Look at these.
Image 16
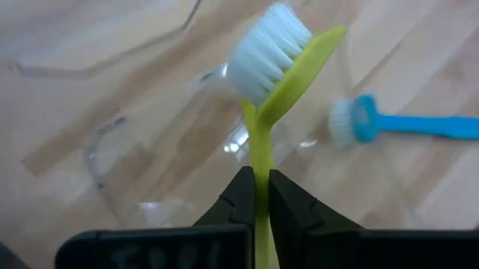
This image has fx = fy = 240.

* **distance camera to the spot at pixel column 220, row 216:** 6 cm.
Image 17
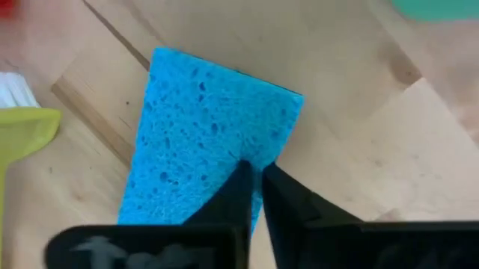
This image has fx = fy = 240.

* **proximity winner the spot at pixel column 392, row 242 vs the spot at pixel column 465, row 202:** The spot at pixel column 392, row 242.
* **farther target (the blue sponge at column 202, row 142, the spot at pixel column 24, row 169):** The spot at pixel column 24, row 169.
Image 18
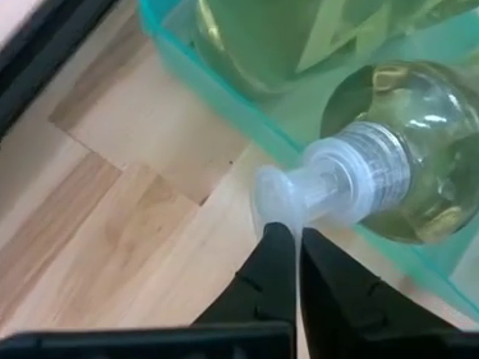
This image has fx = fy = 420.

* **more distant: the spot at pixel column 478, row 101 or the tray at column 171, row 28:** The tray at column 171, row 28.
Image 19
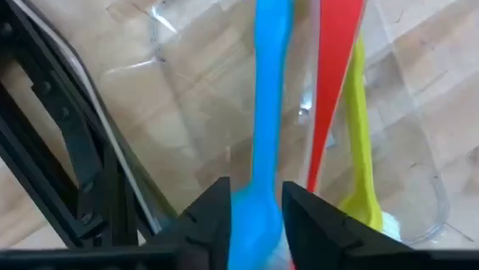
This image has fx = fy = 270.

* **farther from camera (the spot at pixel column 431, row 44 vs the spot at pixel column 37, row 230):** The spot at pixel column 37, row 230.
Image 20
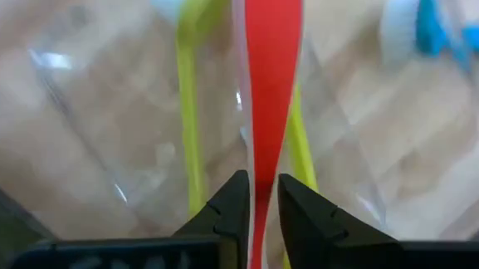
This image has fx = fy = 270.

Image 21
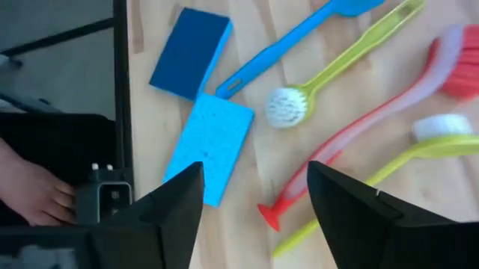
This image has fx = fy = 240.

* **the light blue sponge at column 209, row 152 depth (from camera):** 25 cm.
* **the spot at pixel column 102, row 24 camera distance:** 137 cm.
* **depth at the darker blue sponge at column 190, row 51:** 28 cm.
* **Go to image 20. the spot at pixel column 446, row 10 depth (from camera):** 18 cm.
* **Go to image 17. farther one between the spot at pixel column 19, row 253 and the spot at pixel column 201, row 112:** The spot at pixel column 19, row 253.
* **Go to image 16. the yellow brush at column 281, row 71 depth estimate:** 9 cm.
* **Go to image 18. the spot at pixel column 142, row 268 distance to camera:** 21 cm.
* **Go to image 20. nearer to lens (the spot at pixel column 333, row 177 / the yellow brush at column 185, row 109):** The yellow brush at column 185, row 109.
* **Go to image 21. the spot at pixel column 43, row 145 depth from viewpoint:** 52 cm.
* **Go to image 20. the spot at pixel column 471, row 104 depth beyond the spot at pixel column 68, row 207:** 3 cm.
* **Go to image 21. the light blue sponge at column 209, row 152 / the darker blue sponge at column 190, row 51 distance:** 12 cm.
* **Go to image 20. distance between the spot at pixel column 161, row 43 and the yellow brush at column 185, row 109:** 4 cm.
